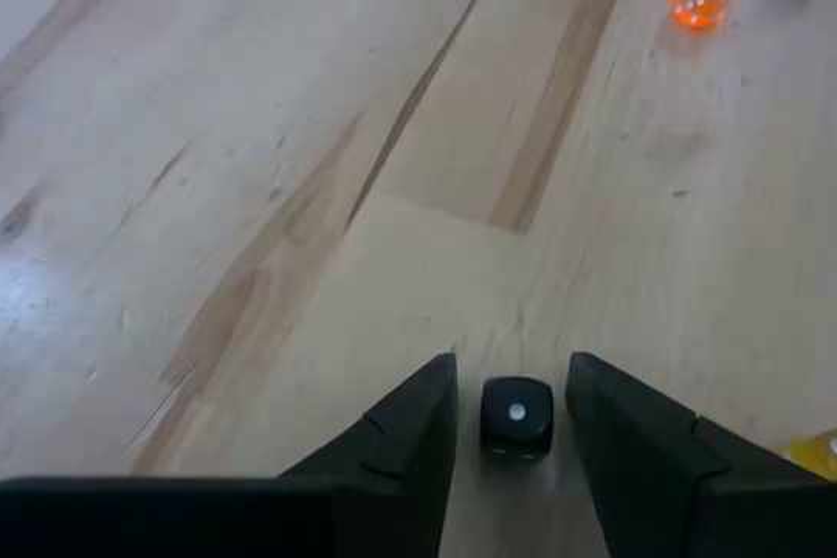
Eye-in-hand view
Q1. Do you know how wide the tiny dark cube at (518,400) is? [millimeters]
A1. Approximately 14 millimeters.

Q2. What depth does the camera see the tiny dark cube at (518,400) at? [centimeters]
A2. 9.6 centimeters.

